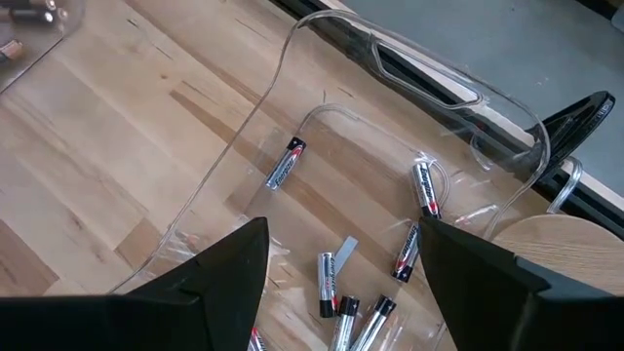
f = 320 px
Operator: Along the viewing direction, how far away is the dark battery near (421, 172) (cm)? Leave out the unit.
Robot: 27.8
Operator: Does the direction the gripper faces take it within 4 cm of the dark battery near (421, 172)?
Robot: no
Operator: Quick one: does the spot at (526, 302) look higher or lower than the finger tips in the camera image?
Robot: lower
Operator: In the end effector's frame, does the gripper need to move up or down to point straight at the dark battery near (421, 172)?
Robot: down
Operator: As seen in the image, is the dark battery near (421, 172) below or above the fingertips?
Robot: above
